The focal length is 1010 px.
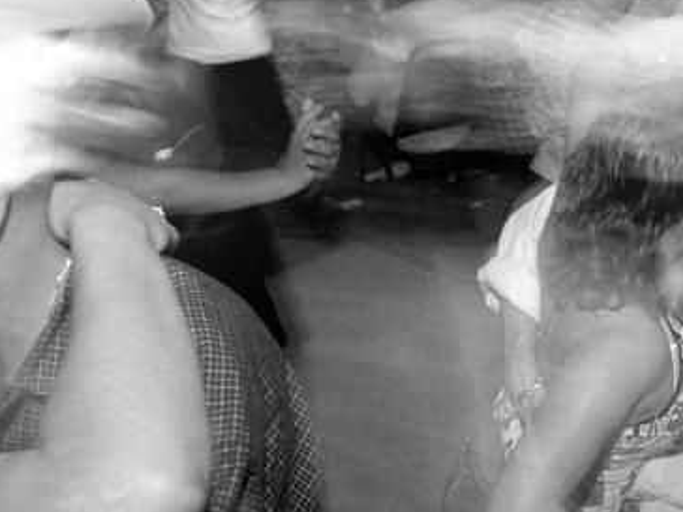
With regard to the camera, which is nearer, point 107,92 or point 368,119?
point 107,92

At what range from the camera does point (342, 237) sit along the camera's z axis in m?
4.97

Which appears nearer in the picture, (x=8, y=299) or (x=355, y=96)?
(x=8, y=299)

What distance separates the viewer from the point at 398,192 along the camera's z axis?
5344mm

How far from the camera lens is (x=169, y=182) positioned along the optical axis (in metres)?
2.28

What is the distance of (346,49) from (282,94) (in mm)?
1081

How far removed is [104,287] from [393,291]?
11.0 ft

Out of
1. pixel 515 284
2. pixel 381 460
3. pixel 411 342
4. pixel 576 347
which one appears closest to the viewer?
pixel 576 347

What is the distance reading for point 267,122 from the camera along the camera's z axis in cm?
447

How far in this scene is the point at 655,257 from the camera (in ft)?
5.23

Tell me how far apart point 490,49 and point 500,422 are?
357cm

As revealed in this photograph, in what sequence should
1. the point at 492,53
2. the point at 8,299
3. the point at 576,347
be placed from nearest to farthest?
the point at 8,299 → the point at 576,347 → the point at 492,53

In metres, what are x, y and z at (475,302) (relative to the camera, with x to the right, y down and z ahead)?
(0.57, 0.20, 4.30)

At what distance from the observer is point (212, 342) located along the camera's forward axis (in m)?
1.20

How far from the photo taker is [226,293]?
1.35 metres

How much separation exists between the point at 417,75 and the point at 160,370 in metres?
4.77

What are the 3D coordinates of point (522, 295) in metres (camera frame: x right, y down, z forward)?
(0.36, 0.08, 1.97)

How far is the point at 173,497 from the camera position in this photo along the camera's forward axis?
94 cm

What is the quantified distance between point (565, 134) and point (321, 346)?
1483 millimetres

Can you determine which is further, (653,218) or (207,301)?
(653,218)

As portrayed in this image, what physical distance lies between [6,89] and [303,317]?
3.05 m

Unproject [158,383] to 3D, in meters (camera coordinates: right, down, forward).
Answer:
(-0.18, 0.13, 1.02)

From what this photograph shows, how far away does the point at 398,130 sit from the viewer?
5464 millimetres
